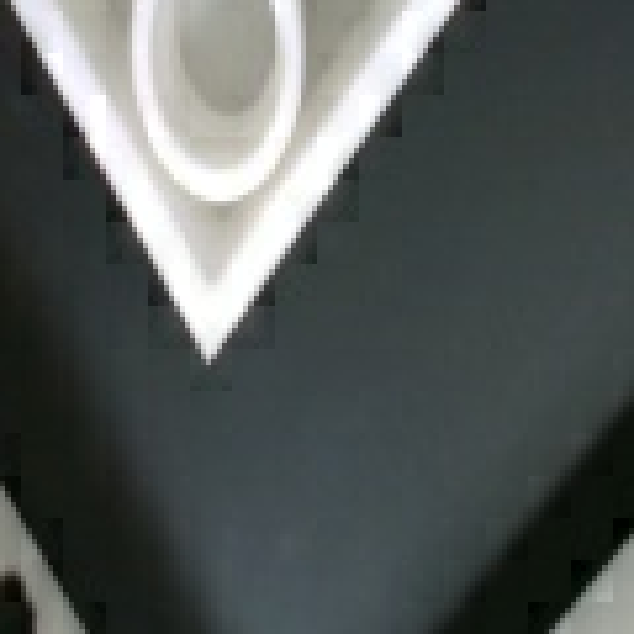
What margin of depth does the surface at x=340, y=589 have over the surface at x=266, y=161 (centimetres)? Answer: 5.3
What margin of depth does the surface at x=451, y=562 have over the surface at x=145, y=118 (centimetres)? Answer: 5.5
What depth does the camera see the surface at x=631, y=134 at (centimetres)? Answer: 18.9
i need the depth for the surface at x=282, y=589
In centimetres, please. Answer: 20.9
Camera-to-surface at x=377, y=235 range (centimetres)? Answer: 19.2
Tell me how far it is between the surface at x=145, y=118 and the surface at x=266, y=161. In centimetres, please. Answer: 2.3
